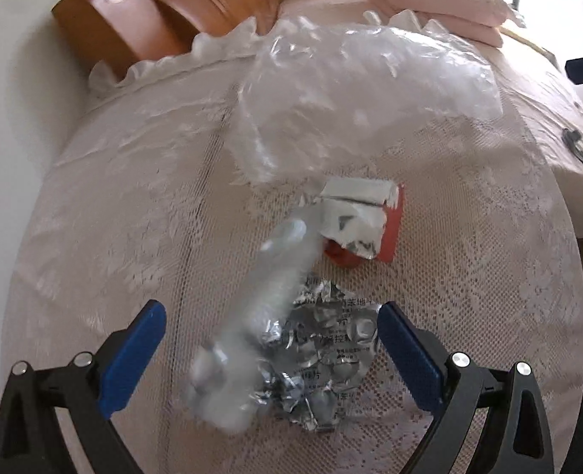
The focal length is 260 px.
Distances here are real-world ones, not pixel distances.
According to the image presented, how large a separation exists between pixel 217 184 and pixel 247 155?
2.9 centimetres

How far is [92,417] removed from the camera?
0.038 meters

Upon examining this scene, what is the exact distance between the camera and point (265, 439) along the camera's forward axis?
10.3 cm

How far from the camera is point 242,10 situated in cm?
51.9

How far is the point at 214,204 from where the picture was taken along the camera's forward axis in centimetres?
16.1

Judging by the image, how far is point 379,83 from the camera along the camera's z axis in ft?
0.533

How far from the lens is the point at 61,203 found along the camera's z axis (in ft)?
0.663

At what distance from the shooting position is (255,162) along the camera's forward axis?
0.169 m

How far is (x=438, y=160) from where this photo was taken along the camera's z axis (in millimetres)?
154

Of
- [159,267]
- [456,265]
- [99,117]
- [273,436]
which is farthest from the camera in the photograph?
[99,117]

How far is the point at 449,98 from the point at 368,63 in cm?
7.0

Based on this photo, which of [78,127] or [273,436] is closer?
[273,436]

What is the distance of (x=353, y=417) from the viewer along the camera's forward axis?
10.4 cm

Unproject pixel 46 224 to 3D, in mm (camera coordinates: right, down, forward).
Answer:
(-272, -14, 196)

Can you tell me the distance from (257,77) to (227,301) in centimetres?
18.7

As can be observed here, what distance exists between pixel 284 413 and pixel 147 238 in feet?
0.450

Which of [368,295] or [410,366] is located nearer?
[410,366]

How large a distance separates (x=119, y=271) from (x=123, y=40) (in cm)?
33.7

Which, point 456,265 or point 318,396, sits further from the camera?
point 456,265

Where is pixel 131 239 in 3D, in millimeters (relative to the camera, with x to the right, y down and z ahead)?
(-113, 2, 161)

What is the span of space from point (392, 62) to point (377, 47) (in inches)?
0.98

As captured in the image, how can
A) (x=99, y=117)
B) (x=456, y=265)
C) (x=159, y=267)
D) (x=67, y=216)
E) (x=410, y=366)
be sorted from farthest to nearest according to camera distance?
1. (x=99, y=117)
2. (x=67, y=216)
3. (x=159, y=267)
4. (x=456, y=265)
5. (x=410, y=366)

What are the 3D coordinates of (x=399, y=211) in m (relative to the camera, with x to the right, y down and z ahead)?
(0.049, -0.011, 0.110)
